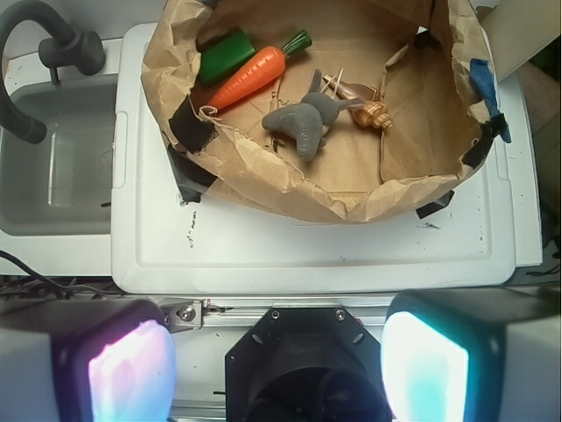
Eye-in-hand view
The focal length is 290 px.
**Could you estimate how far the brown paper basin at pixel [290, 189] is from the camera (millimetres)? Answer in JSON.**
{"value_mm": 167}

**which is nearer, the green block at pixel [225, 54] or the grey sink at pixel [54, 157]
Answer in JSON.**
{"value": "green block"}

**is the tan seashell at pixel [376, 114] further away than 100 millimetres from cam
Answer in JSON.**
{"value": true}

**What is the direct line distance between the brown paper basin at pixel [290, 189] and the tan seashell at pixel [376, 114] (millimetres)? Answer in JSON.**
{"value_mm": 148}

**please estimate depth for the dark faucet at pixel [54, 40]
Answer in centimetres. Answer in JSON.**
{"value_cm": 28.4}

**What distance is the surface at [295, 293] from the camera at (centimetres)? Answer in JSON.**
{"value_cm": 28.1}

